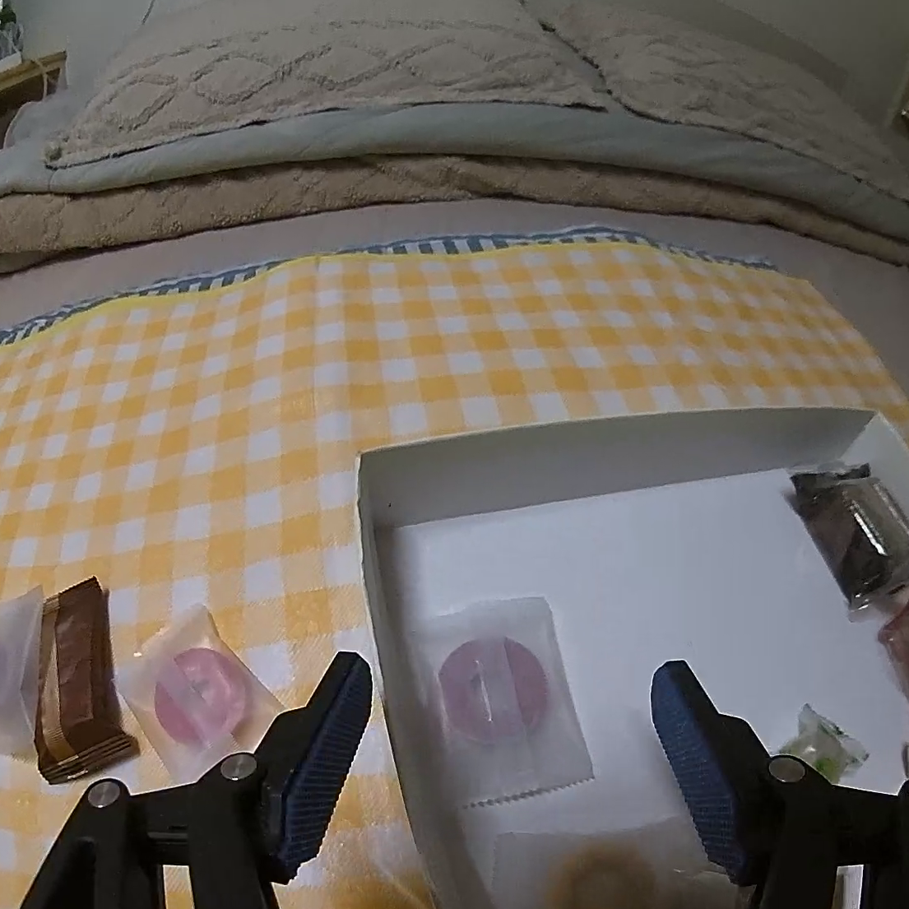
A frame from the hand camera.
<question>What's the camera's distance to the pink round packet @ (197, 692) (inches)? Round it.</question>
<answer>Around 6 in.</answer>
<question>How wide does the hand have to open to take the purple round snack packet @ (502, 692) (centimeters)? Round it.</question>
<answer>Around 5 cm.</answer>
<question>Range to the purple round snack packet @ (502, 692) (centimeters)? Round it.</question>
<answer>Around 18 cm.</answer>
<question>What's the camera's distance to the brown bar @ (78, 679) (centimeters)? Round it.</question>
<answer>Around 15 cm.</answer>
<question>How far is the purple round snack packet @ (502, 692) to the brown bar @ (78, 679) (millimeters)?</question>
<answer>Around 174 mm.</answer>
